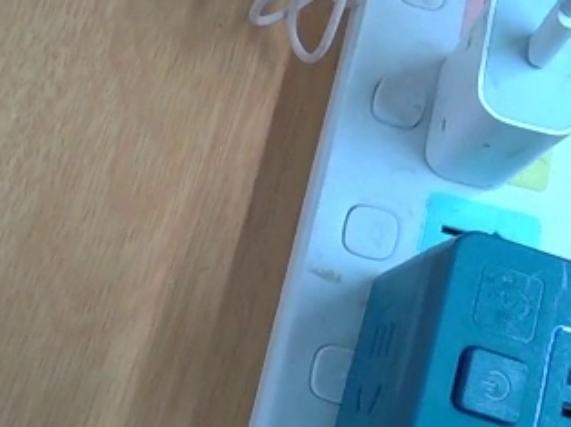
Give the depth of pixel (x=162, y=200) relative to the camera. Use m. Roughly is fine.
0.23
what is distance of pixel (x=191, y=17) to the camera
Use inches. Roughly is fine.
10
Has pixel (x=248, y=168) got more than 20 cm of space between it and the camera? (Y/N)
Y
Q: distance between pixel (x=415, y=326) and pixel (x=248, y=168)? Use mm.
107
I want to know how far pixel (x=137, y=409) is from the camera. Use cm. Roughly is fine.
22
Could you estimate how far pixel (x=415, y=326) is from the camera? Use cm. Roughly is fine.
15
